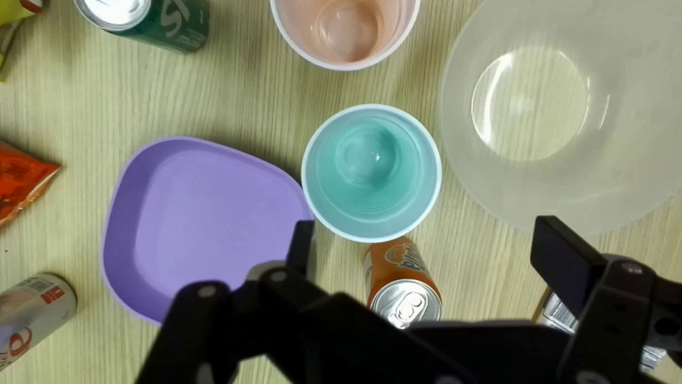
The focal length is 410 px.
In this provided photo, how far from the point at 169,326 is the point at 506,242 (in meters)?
0.362

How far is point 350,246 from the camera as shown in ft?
1.318

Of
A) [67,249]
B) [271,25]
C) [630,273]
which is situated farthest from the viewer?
[67,249]

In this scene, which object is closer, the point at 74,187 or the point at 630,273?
the point at 630,273

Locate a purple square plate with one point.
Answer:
(212, 210)

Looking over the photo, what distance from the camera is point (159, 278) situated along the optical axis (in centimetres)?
41.0

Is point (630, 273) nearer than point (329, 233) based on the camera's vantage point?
Yes

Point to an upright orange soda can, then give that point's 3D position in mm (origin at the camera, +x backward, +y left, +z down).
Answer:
(397, 270), at (-295, -41, 57)

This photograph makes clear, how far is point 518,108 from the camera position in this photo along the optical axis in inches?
14.59

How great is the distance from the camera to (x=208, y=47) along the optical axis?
1.218 ft

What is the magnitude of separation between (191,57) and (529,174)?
0.331 metres

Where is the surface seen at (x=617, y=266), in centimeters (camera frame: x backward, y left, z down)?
(-11.8, -8.1, 2.2)

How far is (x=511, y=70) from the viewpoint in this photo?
365 millimetres

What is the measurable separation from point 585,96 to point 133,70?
415 mm

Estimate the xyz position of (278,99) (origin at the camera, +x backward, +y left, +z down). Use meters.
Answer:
(-0.378, 0.058, -0.086)

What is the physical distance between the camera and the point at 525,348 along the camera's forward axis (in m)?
0.089

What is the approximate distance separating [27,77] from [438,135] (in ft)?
1.262

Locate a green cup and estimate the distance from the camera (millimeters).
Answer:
[373,171], 381 millimeters

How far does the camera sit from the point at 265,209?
395 millimetres

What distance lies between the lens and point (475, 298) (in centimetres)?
40.6
